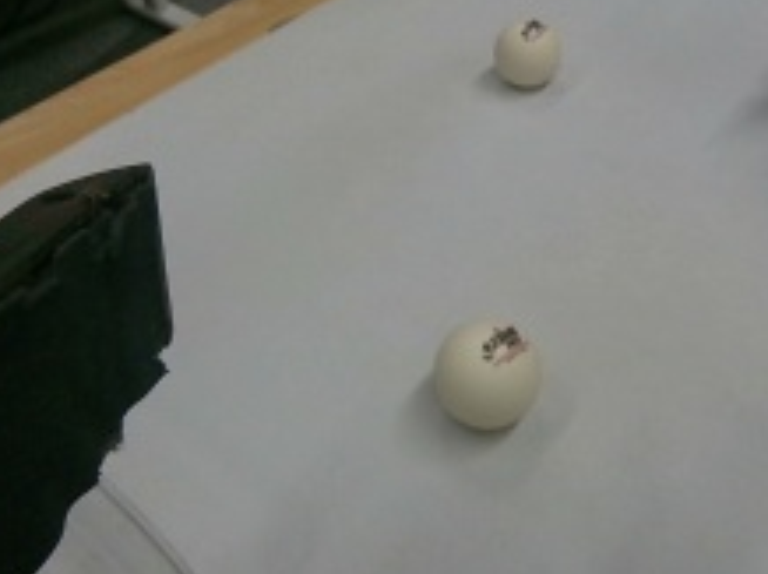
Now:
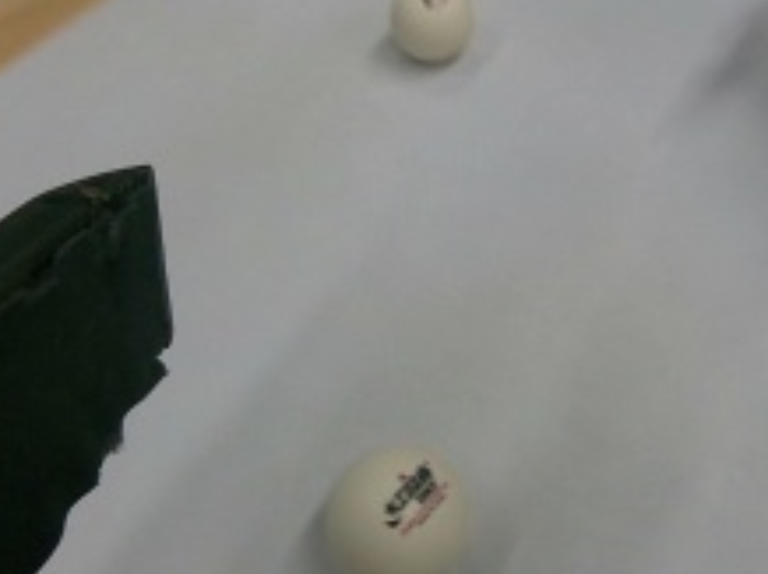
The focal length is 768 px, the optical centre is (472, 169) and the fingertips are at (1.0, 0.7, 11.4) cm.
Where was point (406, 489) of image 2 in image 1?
[498, 336]
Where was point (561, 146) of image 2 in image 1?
[629, 151]
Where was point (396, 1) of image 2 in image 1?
[499, 38]
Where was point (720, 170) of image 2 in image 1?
[758, 173]
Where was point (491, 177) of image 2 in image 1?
[570, 170]
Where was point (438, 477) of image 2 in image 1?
[522, 336]
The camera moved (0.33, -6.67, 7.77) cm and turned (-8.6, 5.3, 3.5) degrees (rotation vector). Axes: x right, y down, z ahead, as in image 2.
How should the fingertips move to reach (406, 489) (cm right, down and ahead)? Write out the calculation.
In image 1: (498, 336)
Lens distortion: small
Without the rotation = (498, 336) rotated by (8.6, -5.3, -3.5) degrees = (433, 219)
Disparity in y = 219 - 489 = -270 px
Pixels from centre = 219 - 169 = 50 px
Depth = (focal length * move down - pixels from centre * move ahead) / disparity = (768 * (-6.67) - 50 * 7.77) / (-270) = (-5122.56 - 388.5) / (-270) = -5511.06 / (-270) = 20.4 cm
Right of the camera = (x - centre x) * depth / focal length = (406 - 472) * 20.4 / 768 = -1.8 cm
Down from the camera = (y - centre y) * depth / focal length = (489 - 169) * 20.4 / 768 = 8.5 cm
Offset = (right, down, depth) - fingertips = (-1.8, 8.5, 20.4) - (1.0, 0.7, 11.4) = (-2.8, 7.8, 9.0) cm
Would the fingertips close on that exact spot? no
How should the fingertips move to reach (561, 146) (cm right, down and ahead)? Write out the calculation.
In image 1: (629, 151)
Lens distortion: small
Without the rotation = (629, 151) rotated by (8.6, -5.3, -3.5) degrees = (553, 28)
Disparity in y = 28 - 146 = -118 px
Pixels from centre = 28 - 169 = -141 px
Depth = (focal length * move down - pixels from centre * move ahead) / disparity = (768 * (-6.67) - (-141) * 7.77) / (-118) = (-5122.56 - (-1095.57)) / (-118) = -4026.99 / (-118) = 34.1 cm
Right of the camera = (x - centre x) * depth / focal length = (561 - 472) * 34.1 / 768 = 4.0 cm
Down from the camera = (y - centre y) * depth / focal length = (146 - 169) * 34.1 / 768 = -1.0 cm
Offset = (right, down, depth) - fingertips = (4.0, -1.0, 34.1) - (1.0, 0.7, 11.4) = (3.0, -1.7, 22.7) cm
Would the fingertips close on that exact spot? no
